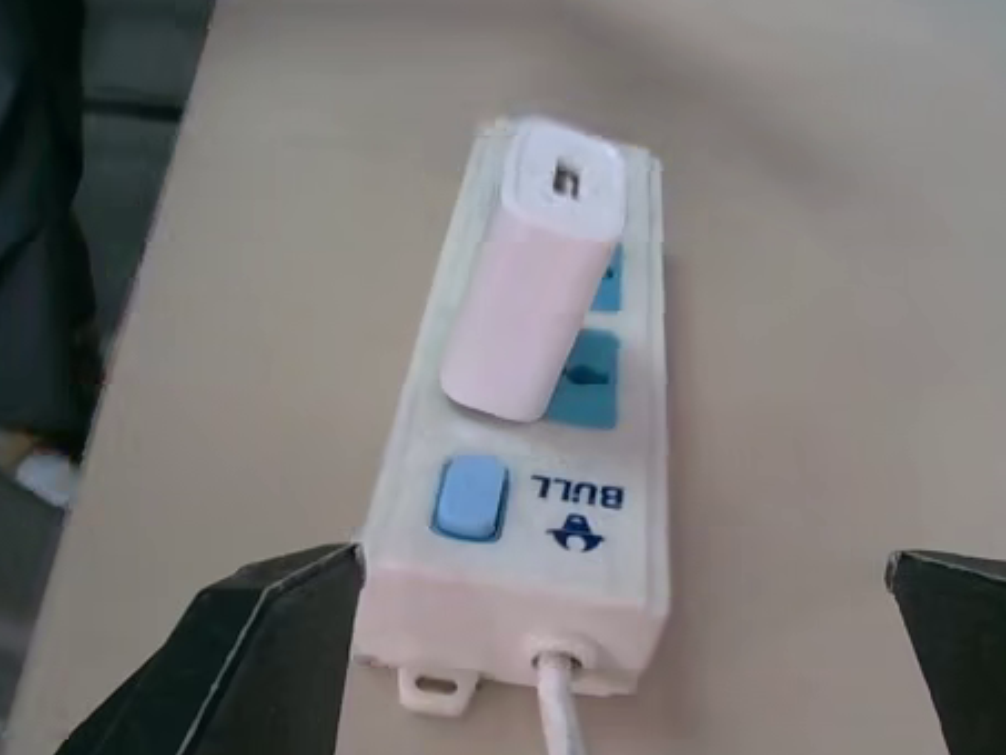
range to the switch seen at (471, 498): 0.166 m
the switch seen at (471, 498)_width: 0.013 m
